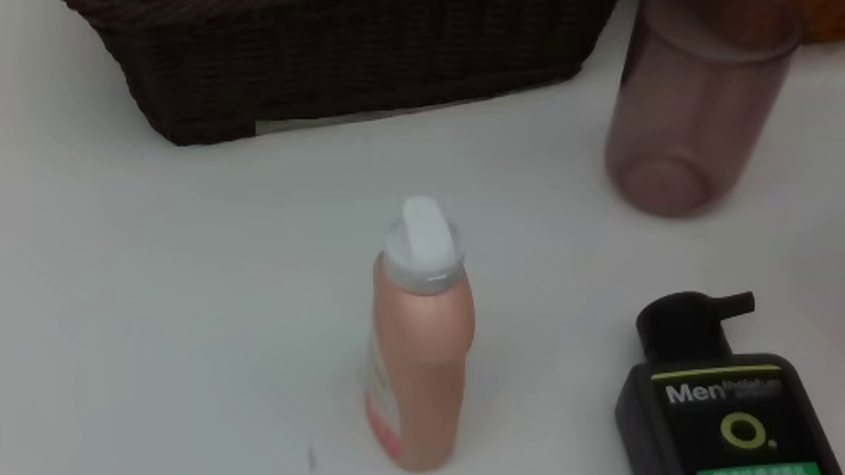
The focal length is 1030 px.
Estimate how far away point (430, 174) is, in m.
0.52
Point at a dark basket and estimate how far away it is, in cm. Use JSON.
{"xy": [350, 26], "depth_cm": 48.5}
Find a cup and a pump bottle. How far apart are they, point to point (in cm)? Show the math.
Cup: pixel (695, 94), depth ≈ 43.3 cm
Pump bottle: pixel (741, 469), depth ≈ 37.1 cm
Difference in the image plane ≈ 14.8 cm
Depth difference = 43.3 − 37.1 = 6.2 cm
Straight-line distance = √(difference in the image plane² + depth difference²) = √(14.8² + 6.2²) = 16.0 cm
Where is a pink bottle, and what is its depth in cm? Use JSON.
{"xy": [418, 349], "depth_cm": 35.7}
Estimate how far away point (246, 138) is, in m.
0.54
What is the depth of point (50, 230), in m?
0.51
